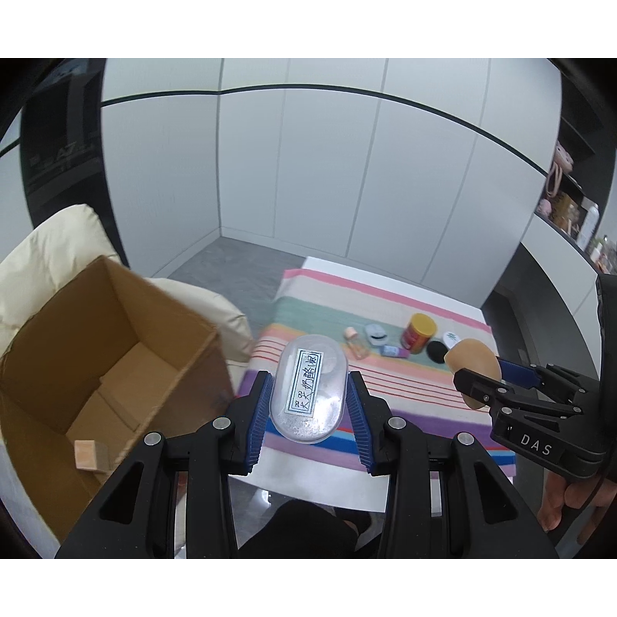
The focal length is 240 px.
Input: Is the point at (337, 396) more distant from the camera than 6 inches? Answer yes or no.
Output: No
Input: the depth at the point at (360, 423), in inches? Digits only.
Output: 3.4
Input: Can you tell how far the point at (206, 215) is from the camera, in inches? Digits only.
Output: 52.0
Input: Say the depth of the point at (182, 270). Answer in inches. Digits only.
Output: 49.5
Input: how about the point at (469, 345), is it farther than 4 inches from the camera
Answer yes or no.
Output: Yes
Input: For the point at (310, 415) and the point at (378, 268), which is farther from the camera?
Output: point at (378, 268)
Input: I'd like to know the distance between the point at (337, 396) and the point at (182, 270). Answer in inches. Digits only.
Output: 55.5
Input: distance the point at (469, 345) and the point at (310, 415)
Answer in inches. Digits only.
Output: 6.0
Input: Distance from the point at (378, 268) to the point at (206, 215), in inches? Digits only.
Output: 44.2
